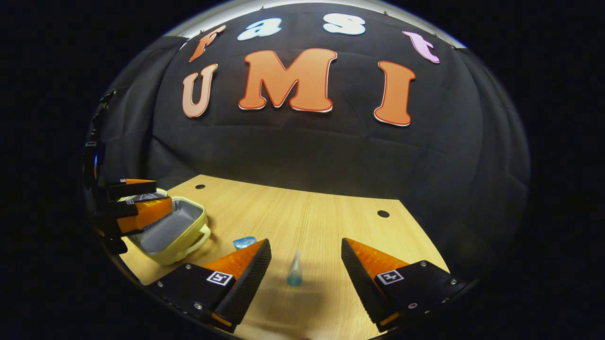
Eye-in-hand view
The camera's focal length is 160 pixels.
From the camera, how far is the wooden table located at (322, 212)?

Approx. 523 mm.

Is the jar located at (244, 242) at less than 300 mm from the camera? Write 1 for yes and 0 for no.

1

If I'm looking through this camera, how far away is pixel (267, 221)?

Approx. 455 mm.

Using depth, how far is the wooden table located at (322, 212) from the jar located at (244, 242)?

Approx. 350 mm.

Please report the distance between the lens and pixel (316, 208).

Approx. 542 mm.

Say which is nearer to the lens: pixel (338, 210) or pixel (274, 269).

Pixel (274, 269).

